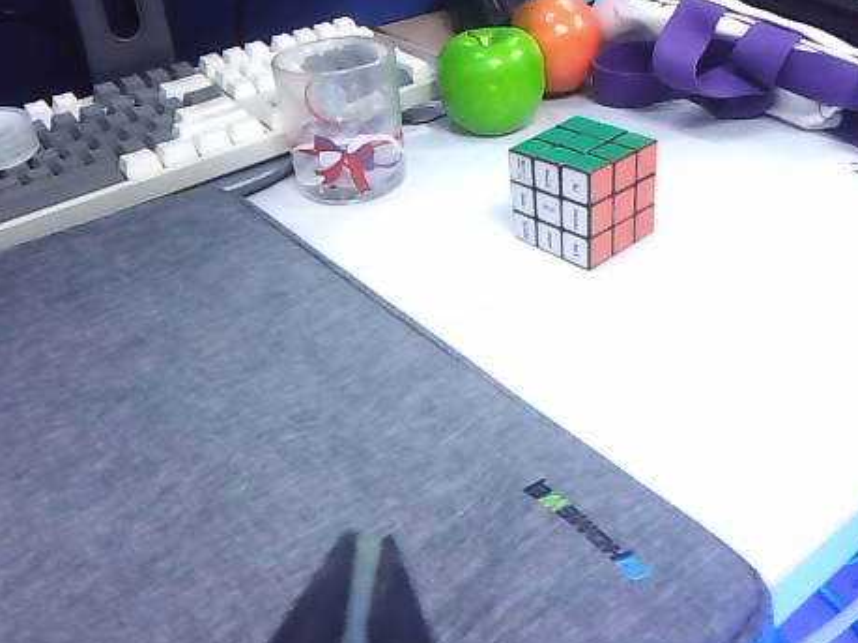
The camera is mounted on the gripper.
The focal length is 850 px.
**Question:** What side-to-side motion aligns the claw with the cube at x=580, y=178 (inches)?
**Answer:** right: 2.8

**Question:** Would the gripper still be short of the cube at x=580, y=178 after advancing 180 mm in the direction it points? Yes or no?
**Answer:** yes

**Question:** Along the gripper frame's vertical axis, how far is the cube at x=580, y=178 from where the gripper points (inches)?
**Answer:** down: 4.5

